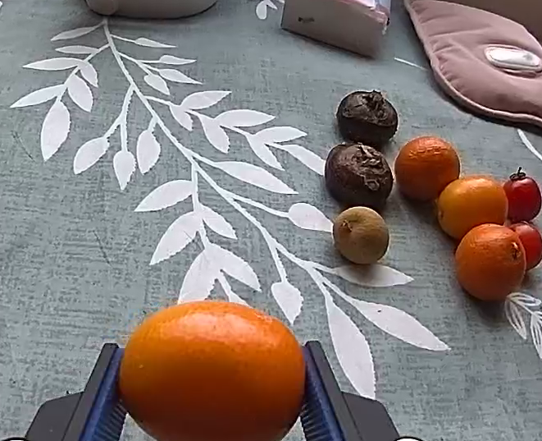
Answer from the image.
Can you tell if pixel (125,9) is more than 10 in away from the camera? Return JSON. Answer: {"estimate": true}
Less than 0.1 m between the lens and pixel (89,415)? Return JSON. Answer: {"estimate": true}
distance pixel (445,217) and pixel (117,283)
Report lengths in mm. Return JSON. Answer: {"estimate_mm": 177}
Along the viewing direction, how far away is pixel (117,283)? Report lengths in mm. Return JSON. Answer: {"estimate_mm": 209}
